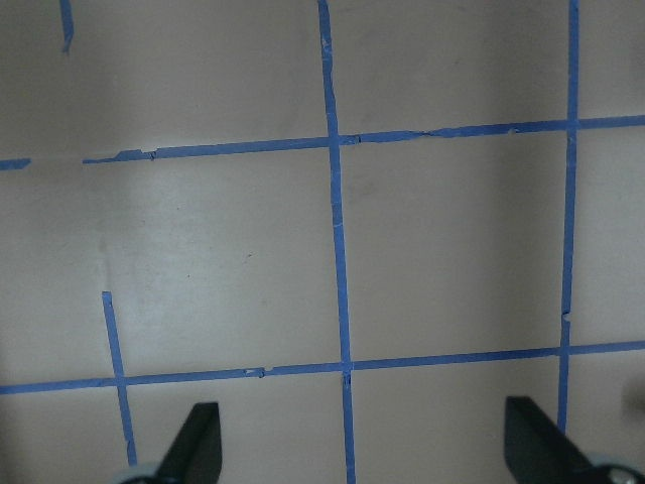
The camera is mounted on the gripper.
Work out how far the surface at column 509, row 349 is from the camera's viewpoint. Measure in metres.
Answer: The surface at column 509, row 349 sits about 0.508 metres away.
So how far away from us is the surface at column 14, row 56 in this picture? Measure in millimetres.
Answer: Looks like 445 millimetres.
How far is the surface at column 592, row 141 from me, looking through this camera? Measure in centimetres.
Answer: 46.7 centimetres.
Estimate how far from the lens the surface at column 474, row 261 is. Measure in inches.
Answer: The camera is 19.3 inches from the surface at column 474, row 261.
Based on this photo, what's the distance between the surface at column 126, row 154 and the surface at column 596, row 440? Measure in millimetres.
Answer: Roughly 597 millimetres in a straight line.
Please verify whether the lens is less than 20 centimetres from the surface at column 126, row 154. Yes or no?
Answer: No.
